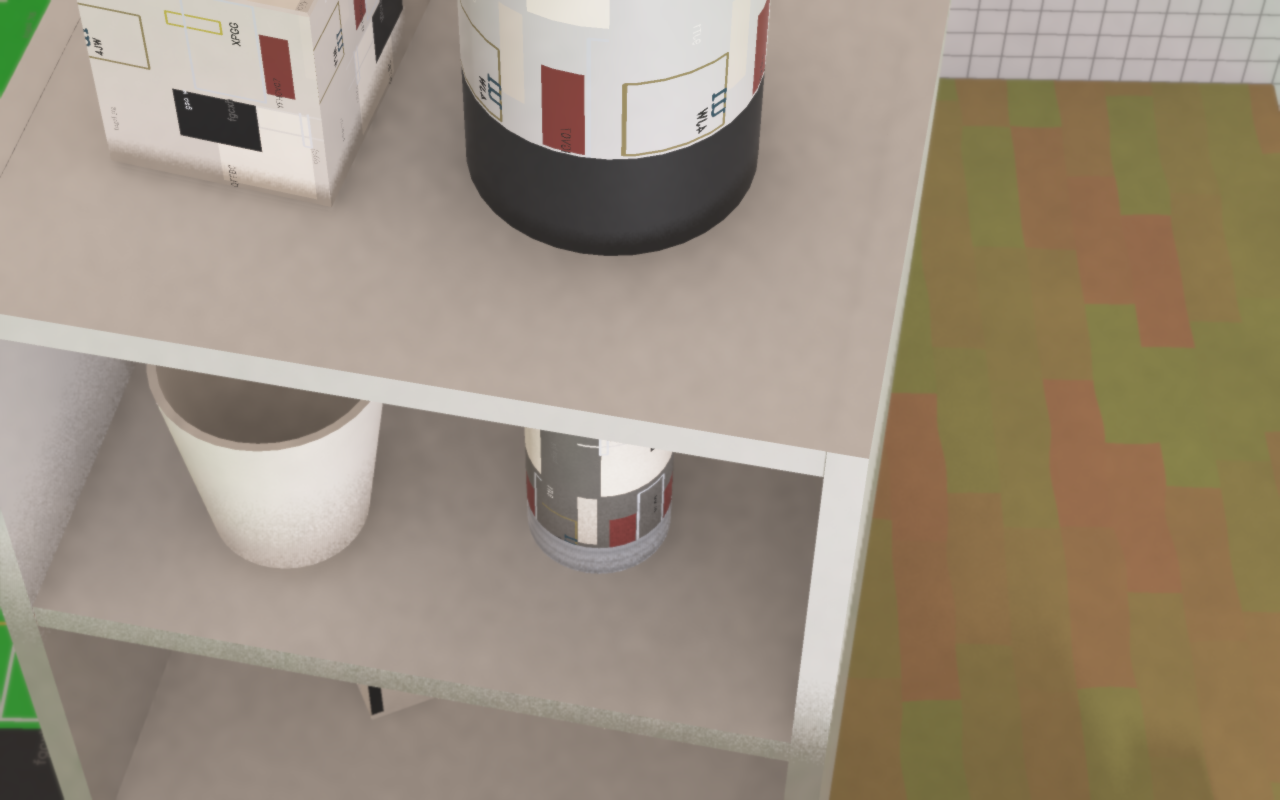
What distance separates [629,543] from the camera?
2.689 feet

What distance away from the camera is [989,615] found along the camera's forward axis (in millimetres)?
1389

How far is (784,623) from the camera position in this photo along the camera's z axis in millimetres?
818

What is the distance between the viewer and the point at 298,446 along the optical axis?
2.497 feet

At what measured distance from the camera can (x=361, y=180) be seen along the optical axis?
2.397 feet

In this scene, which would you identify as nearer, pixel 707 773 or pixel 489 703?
pixel 489 703

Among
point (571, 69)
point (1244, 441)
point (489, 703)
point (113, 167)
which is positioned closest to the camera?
point (571, 69)

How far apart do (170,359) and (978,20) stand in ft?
3.338

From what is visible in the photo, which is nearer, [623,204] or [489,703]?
[623,204]

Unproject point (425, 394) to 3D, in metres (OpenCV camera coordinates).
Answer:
(-0.060, -0.002, 0.686)

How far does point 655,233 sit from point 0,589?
0.263 meters

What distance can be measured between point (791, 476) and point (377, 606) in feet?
0.495

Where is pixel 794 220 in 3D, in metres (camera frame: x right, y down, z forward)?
(0.045, -0.053, 0.723)

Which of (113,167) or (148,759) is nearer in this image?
(113,167)

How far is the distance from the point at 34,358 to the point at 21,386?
0.039 ft

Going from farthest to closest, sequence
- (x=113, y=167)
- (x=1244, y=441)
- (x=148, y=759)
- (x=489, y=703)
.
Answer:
1. (x=1244, y=441)
2. (x=148, y=759)
3. (x=489, y=703)
4. (x=113, y=167)

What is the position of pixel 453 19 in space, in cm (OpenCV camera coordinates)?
(-5.9, -12.0, 77.5)

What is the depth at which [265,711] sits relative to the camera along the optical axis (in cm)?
97.2

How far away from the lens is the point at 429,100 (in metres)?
0.752

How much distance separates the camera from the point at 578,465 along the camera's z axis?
78.4 centimetres

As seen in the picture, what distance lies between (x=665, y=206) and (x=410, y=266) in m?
0.076

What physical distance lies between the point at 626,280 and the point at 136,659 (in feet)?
1.082

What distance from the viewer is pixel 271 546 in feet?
2.674
